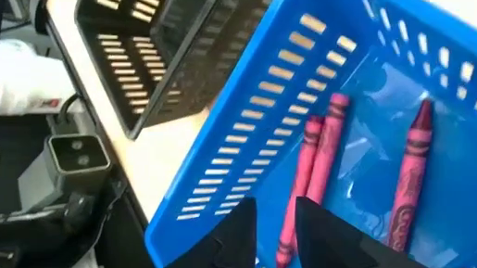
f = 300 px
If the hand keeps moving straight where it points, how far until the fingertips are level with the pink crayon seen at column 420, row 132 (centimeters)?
1.2

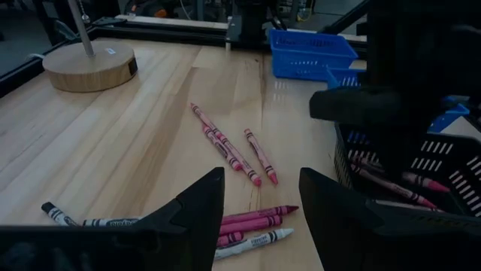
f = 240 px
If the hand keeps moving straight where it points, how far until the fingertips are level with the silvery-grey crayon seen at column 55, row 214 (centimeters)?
8.3

